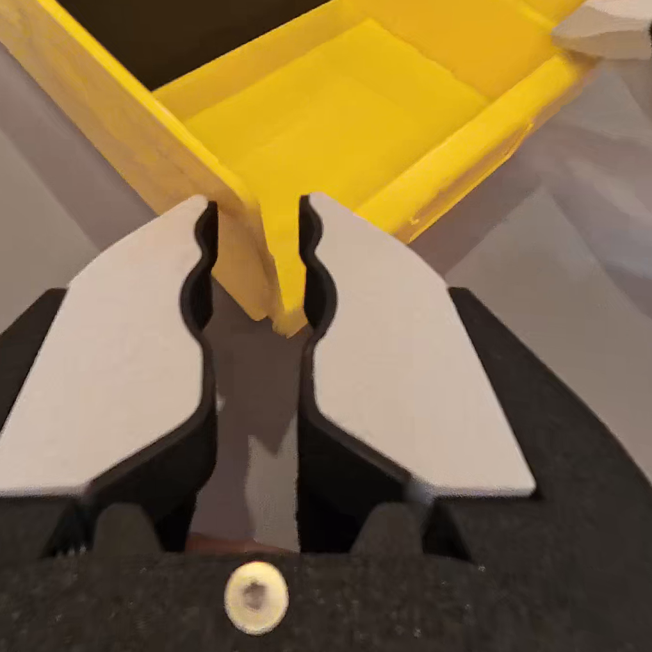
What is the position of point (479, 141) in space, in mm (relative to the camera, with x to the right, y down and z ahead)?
(59, -74, 200)

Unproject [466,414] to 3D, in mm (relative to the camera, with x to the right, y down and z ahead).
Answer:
(19, 11, 77)

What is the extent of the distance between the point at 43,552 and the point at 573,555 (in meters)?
0.057

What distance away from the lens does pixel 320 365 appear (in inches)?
3.19

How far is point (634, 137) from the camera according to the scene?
29.1 cm

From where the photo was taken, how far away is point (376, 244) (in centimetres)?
10.6

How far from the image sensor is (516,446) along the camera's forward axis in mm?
74

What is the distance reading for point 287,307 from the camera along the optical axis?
6.39 inches

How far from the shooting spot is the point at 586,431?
0.077 meters

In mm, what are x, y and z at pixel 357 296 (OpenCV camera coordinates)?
(5, -6, 93)

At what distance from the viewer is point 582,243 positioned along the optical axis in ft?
0.843

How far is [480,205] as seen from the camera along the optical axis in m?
0.256

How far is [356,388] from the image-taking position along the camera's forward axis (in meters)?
0.078
